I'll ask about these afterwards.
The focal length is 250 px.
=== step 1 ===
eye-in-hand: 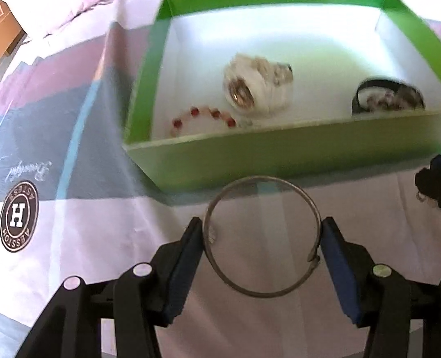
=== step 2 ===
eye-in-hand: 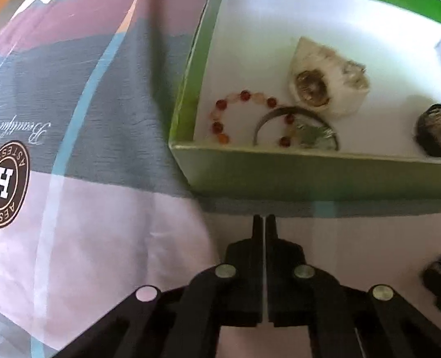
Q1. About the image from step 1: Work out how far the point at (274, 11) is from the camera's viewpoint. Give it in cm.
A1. 24.4 cm

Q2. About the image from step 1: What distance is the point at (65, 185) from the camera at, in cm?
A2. 21.9 cm

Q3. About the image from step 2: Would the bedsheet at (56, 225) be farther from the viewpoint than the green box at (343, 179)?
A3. Yes

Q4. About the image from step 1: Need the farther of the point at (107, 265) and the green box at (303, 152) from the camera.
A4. The point at (107, 265)

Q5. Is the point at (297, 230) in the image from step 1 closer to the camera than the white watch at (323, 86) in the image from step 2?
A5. No

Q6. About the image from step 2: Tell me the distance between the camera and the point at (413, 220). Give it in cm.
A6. 14.3 cm

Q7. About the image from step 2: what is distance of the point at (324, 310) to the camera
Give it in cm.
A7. 6.2 cm

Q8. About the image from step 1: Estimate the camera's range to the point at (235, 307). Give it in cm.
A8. 15.8 cm

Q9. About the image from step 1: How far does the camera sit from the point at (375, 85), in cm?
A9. 19.6 cm

